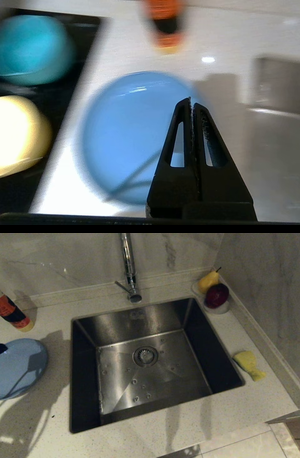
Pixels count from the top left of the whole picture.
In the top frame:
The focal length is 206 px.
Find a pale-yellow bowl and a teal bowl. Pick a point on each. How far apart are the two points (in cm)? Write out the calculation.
Pale-yellow bowl: pixel (1, 137), depth ~ 31.9 cm
Teal bowl: pixel (25, 48), depth ~ 37.1 cm
Offset across the image ~ 15.8 cm
Depth offset = 37.1 - 31.9 = 5.2 cm
Straight-line distance = sqrt(offset across the image**2 + depth offset**2) = sqrt(15.8**2 + 5.2**2) = 16.6 cm
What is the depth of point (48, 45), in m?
0.371
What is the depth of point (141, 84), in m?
0.338
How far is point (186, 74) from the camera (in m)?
0.353
